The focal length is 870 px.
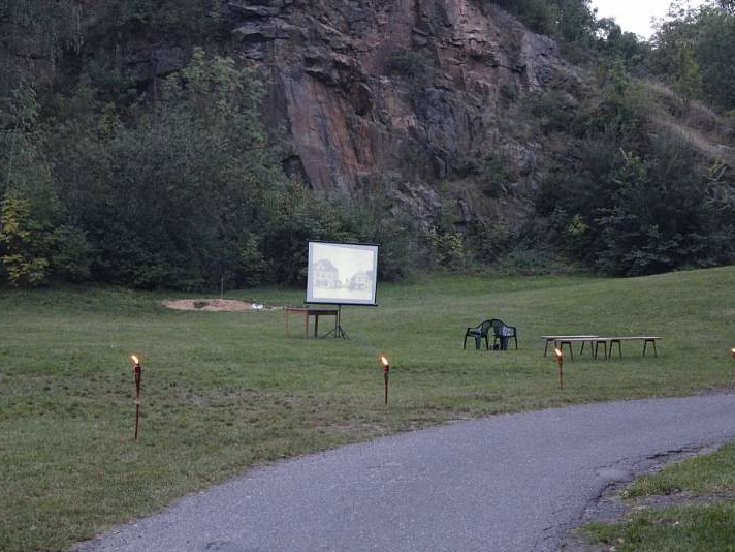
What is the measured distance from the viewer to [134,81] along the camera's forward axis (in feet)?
186

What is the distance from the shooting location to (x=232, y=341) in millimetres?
23484

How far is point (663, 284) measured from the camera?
3353 cm

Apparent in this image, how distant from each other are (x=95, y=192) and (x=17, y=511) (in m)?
35.0

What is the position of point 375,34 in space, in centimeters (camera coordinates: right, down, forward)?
(53, -1662, 5994)

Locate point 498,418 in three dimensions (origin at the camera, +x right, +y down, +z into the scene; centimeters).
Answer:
(210, 228, 1397)

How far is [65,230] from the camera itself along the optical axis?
125ft

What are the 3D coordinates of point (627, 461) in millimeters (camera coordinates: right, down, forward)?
(3273, 2336, 10961)

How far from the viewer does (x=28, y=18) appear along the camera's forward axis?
3528 cm

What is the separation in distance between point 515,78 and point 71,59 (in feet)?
104

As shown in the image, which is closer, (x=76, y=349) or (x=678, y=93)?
(x=76, y=349)

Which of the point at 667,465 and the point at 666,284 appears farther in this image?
the point at 666,284

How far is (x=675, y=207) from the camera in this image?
5125 centimetres

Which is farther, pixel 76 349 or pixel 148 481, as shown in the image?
pixel 76 349

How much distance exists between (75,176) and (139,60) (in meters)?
18.1

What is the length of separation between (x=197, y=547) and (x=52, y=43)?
37.9 m

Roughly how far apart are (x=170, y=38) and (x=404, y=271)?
78.4 ft

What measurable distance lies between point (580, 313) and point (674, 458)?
61.3 feet

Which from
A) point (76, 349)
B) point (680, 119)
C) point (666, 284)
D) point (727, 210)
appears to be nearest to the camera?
point (76, 349)

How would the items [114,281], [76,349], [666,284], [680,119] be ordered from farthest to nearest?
[680,119], [114,281], [666,284], [76,349]

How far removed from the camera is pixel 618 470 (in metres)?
10.5

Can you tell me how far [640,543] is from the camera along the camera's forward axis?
7355 mm

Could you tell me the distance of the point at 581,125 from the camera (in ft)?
206
